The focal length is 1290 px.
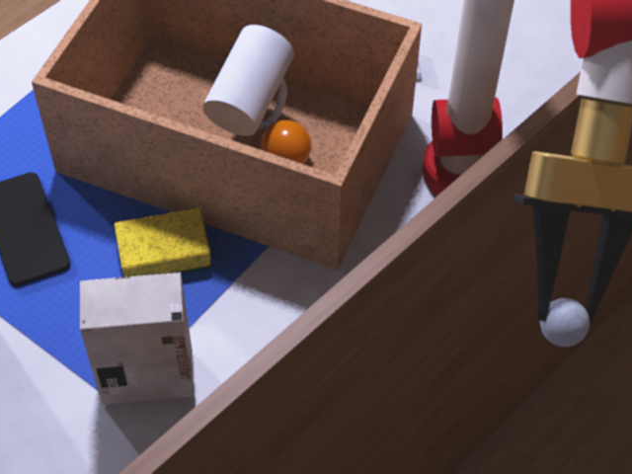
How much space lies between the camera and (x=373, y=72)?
1.617m

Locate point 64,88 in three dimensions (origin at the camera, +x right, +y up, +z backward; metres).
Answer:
(-0.285, 0.169, -1.469)

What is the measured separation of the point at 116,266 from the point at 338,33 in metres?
0.393

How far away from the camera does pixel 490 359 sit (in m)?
1.783

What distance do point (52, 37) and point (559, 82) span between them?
2.238 feet

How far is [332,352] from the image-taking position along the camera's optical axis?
1284 mm

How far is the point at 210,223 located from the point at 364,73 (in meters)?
0.275

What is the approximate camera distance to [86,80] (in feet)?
5.203

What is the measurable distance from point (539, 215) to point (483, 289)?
524 millimetres

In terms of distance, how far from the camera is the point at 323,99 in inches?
66.12

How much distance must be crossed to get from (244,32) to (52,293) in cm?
38.9

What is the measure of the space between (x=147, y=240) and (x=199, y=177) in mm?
99

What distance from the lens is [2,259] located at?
1.532m

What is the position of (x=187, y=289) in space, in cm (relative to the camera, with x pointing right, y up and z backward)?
(-15.2, -6.2, -151.9)

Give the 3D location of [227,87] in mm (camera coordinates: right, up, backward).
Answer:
(-104, 177, -1526)

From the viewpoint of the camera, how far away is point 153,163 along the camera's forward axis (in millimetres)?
1509

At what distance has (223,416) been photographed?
1.172 metres

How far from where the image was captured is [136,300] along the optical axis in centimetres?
131.4
